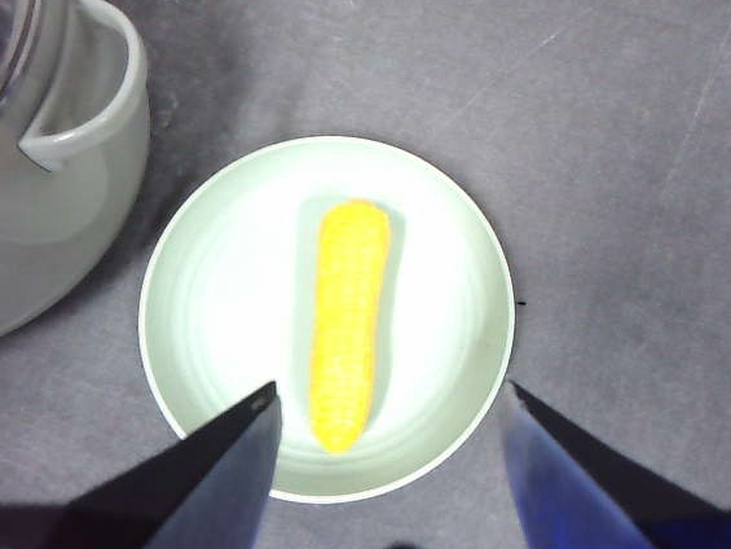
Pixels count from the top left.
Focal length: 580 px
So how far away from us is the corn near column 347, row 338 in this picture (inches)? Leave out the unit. 11.8
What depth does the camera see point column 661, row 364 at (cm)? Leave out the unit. 33.1
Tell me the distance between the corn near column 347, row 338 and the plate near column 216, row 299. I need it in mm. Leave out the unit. 88
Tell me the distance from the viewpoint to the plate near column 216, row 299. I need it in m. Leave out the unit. 0.340
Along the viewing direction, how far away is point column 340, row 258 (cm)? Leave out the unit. 30.9
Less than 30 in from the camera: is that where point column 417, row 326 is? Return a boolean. true
